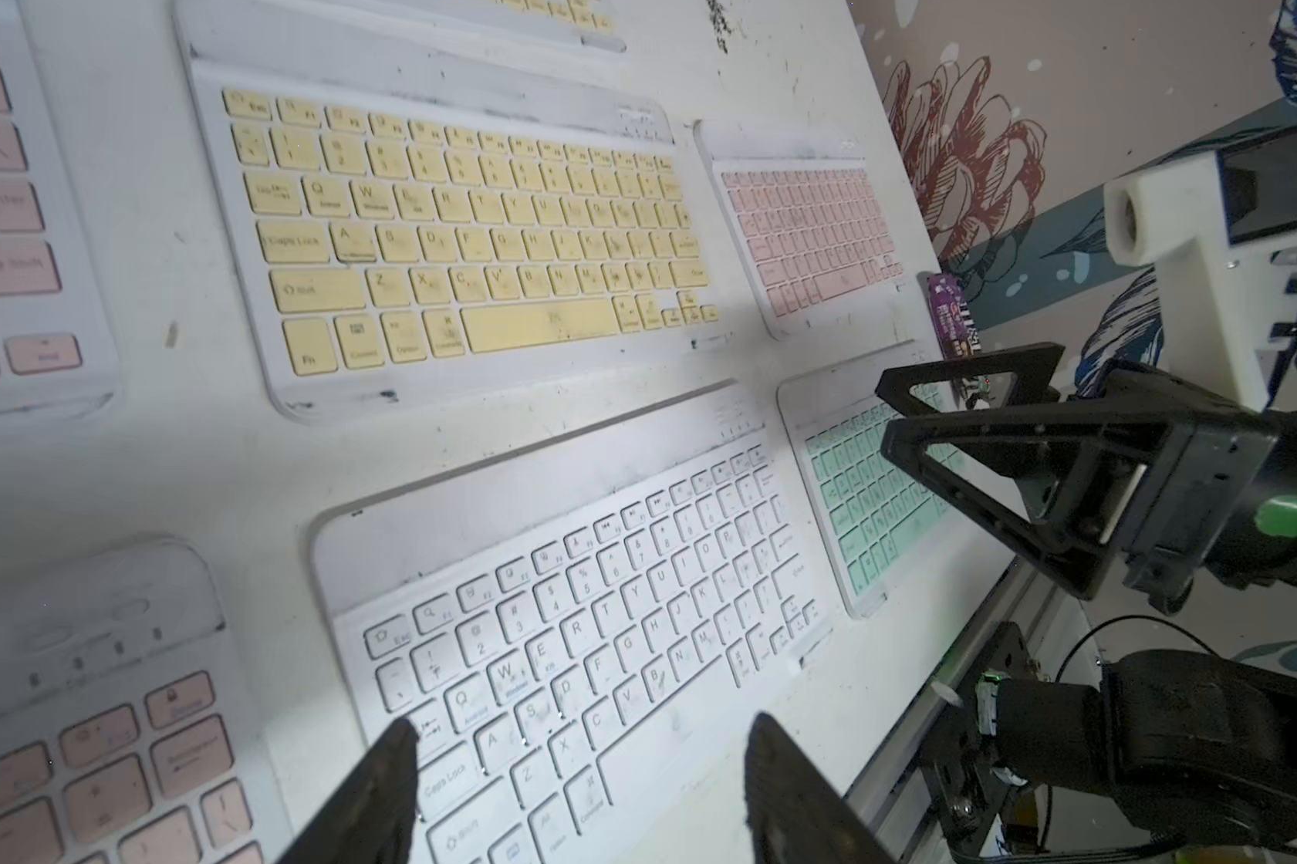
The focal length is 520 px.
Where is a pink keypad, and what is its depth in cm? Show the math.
Pixel: (810, 217)
Opposite edges: (792, 170), (838, 295)
Apparent size = √((838 - 792)² + (295 - 170)²) = 133 px
True size ≈ 9.9 cm
Depth = focal length · true size / apparent size = 520 · 9.9 / 133 = 38.7 cm
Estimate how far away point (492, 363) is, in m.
0.22
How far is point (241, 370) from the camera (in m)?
0.17
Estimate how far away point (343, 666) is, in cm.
16.6
